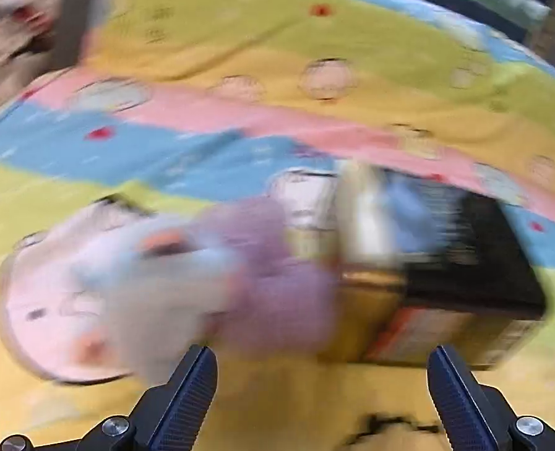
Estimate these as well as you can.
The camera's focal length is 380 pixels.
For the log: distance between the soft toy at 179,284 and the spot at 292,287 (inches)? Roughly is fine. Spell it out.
Three inches
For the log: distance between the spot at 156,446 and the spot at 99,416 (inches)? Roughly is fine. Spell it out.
Six inches
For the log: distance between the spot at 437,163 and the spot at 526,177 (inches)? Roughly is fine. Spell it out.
Nine inches
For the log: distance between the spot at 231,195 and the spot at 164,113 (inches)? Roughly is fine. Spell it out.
Six inches
